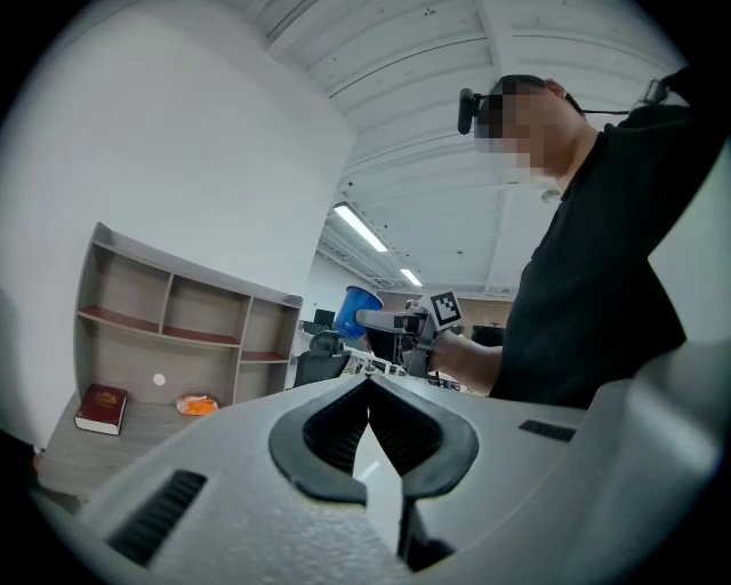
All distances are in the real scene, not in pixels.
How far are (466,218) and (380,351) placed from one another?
256.9cm

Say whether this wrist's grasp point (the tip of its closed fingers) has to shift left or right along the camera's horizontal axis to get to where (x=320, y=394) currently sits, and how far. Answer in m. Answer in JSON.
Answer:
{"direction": "left", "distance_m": 0.032}

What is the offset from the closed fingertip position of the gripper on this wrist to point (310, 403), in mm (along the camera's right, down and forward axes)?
(-34, 0, -39)

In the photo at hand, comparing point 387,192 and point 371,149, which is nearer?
point 371,149

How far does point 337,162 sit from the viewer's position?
1.15 m

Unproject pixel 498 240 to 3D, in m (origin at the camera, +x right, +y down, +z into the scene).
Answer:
(1.963, -0.747, 2.134)

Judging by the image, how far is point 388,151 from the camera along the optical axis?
1472 mm

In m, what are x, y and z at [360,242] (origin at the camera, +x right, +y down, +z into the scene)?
(-0.116, -1.006, 3.518)

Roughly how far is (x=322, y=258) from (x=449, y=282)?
3.53 metres

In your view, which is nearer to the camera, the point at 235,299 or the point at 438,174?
the point at 235,299

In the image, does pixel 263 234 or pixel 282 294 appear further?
pixel 282 294

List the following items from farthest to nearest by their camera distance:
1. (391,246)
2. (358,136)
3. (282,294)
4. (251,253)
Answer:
(391,246), (358,136), (282,294), (251,253)

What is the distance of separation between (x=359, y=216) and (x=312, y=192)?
110.3 cm

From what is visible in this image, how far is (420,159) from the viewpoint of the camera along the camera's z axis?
1.48m

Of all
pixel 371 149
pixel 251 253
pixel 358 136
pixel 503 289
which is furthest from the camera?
pixel 503 289

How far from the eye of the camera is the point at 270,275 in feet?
2.69

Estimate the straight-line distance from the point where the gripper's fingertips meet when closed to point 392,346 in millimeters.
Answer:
219

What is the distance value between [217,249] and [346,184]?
1.93 m

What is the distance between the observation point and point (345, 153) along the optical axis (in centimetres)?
120.8

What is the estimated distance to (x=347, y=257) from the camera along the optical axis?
4.25m

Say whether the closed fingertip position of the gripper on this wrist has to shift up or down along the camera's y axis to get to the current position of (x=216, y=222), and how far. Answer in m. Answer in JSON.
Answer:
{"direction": "up", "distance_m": 0.348}

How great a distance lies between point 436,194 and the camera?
6.020 feet

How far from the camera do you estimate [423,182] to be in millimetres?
1765

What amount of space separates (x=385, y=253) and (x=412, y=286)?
1978 mm

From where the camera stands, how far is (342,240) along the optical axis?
3.53 metres

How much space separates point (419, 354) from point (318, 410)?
9.38 inches

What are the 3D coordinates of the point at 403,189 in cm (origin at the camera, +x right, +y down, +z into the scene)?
(47.2, -127.4, 194.7)
